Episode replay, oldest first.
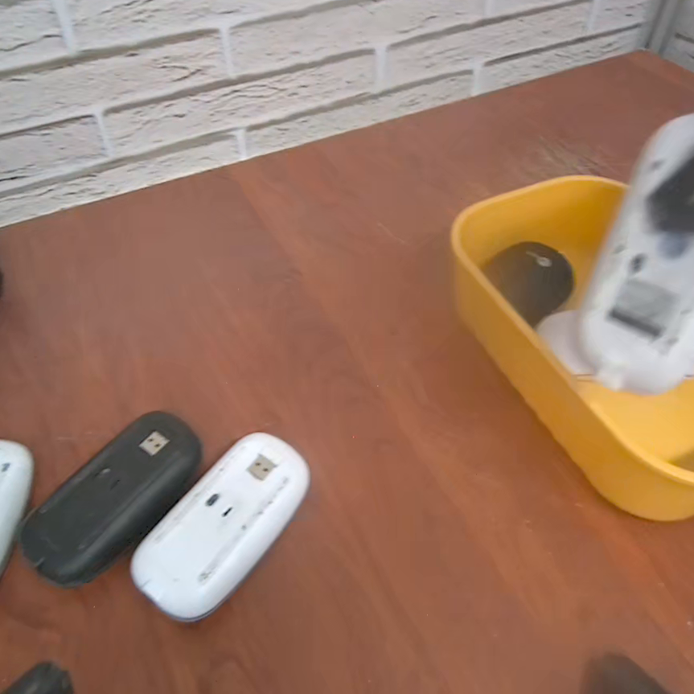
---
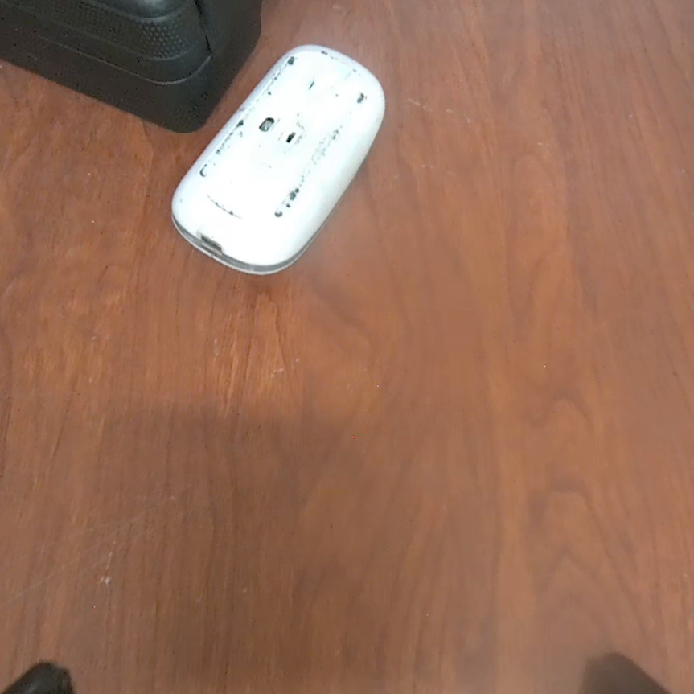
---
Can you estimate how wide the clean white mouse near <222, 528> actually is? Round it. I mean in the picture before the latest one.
5 centimeters
